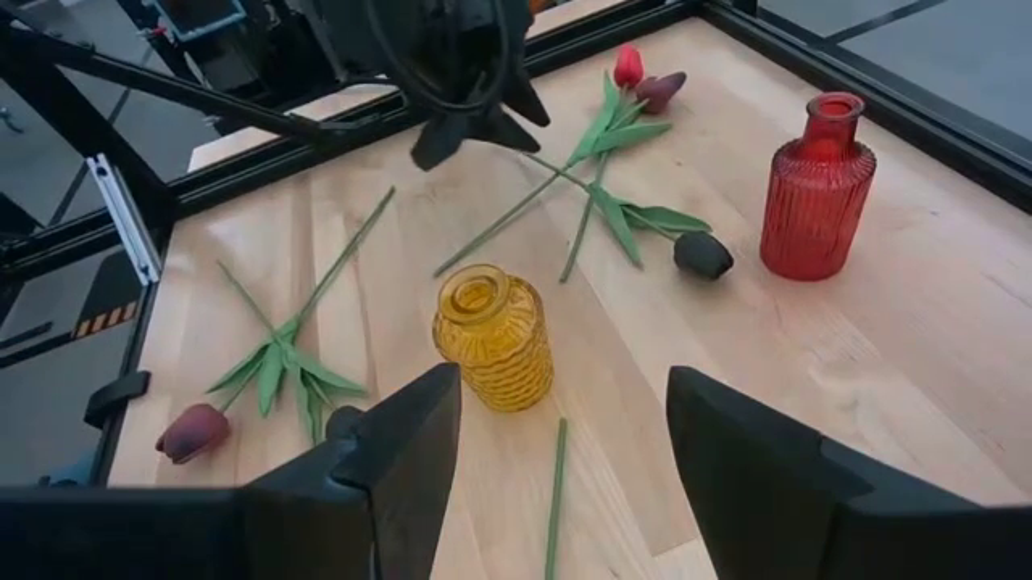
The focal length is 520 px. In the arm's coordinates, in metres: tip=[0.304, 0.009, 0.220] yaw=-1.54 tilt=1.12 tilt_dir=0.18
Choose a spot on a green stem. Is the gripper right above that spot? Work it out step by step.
Green stem: at (560, 442)
Where the gripper would land: below the picture
Error right in the picture ≈ -0.052 m
Error up in the picture ≈ 0.100 m
Picture right, in the arm's axes = (cos(yaw), sin(yaw)) = (cos(-1.54), sin(-1.54)) = (0.031, -1.000)
Picture up, in the arm's axes = (-sin(yaw), cos(yaw)) = (1.000, 0.031)
Move = error right × picture right + error up × picture up = -0.052 × (0.031, -1.000) + 0.100 × (1.000, 0.031) = (0.098, 0.055) m
Goal = tip + move = (0.304, 0.009) + (0.098, 0.055) = (0.402, 0.064) m
Length of the move = √(0.098² + 0.055²) = 0.112 m
Lined up (within 0.02 m)? 0.112 ≥ 0.02, so no
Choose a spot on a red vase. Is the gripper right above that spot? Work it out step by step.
Red vase: at (823, 166)
Where the gripper would land: below the picture
Error right in the picture ≈ 0.141 m
Error up in the picture ≈ 0.212 m
Picture right, in the arm's axes = (cos(yaw), sin(yaw)) = (cos(-1.54), sin(-1.54)) = (0.031, -1.000)
Picture up, in the arm's axes = (-sin(yaw), cos(yaw)) = (1.000, 0.031)
Move = error right × picture right + error up × picture up = 0.141 × (0.031, -1.000) + 0.212 × (1.000, 0.031) = (0.216, -0.134) m
Goal = tip + move = (0.304, 0.009) + (0.216, -0.134) = (0.520, -0.125) m
Length of the move = √(0.216² + (-0.134)²) = 0.254 m
Lined up (within 0.02 m)? 0.254 ≥ 0.02, so no
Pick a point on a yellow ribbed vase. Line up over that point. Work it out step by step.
Yellow ribbed vase: at (489, 321)
Where the gripper would land: below the picture
Error right in the picture ≈ -0.070 m
Error up in the picture ≈ 0.133 m
Picture right, in the arm's axes = (cos(yaw), sin(yaw)) = (cos(-1.54), sin(-1.54)) = (0.031, -1.000)
Picture up, in the arm's axes = (-sin(yaw), cos(yaw)) = (1.000, 0.031)
Move = error right × picture right + error up × picture up = -0.070 × (0.031, -1.000) + 0.133 × (1.000, 0.031) = (0.131, 0.074) m
Goal = tip + move = (0.304, 0.009) + (0.131, 0.074) = (0.435, 0.083) m
Length of the move = √(0.131² + 0.074²) = 0.150 m
Lined up before moving (within 0.02 m)? 0.150 ≥ 0.02, so no
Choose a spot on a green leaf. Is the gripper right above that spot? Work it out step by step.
Green leaf: at (270, 372)
Where the gripper would land: below the picture
Error right in the picture ≈ -0.289 m
Error up in the picture ≈ 0.181 m
Picture right, in the arm's axes = (cos(yaw), sin(yaw)) = (cos(-1.54), sin(-1.54)) = (0.031, -1.000)
Picture up, in the arm's axes = (-sin(yaw), cos(yaw)) = (1.000, 0.031)
Move = error right × picture right + error up × picture up = -0.289 × (0.031, -1.000) + 0.181 × (1.000, 0.031) = (0.172, 0.295) m
Goal = tip + move = (0.304, 0.009) + (0.172, 0.295) = (0.476, 0.304) m
Length of the move = √(0.172² + 0.295²) = 0.341 m
Lined up (within 0.02 m)? 0.341 ≥ 0.02, so no
